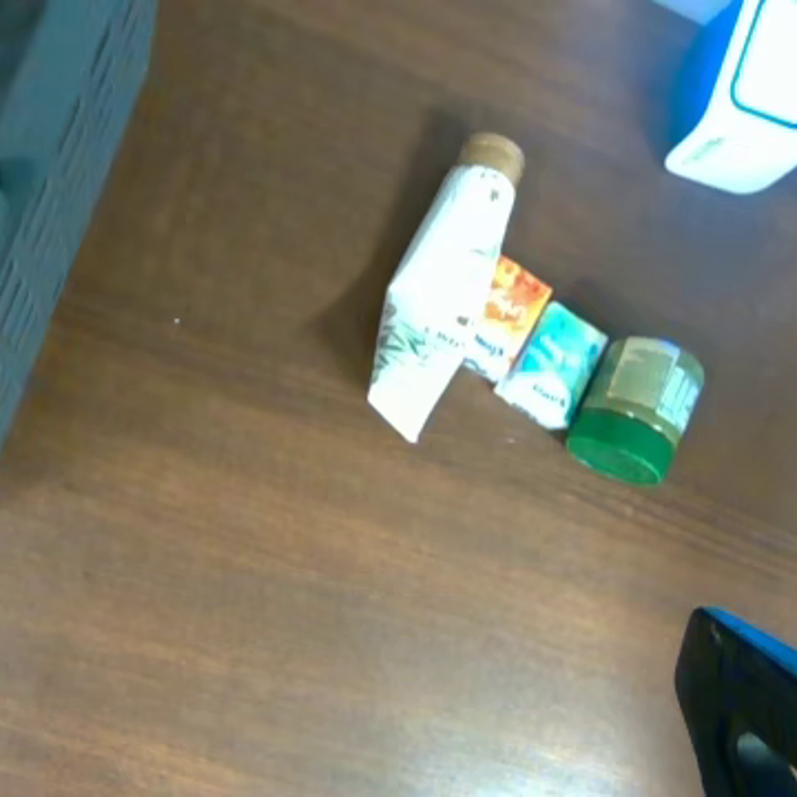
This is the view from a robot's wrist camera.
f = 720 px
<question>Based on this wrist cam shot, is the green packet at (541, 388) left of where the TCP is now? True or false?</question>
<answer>false</answer>
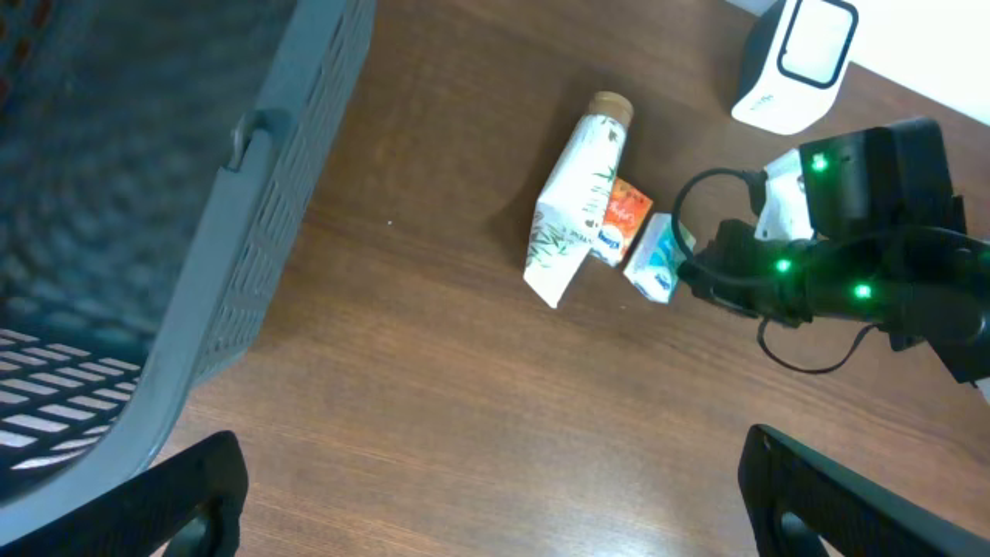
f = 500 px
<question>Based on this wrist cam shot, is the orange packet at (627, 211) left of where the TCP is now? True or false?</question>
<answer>false</answer>
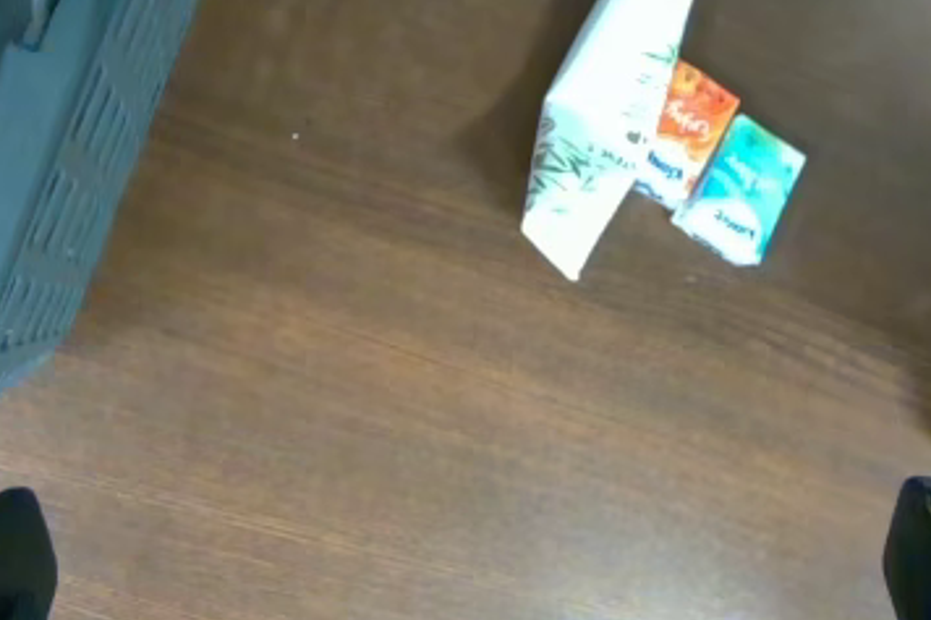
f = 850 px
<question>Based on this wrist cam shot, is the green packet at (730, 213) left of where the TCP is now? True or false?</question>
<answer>false</answer>
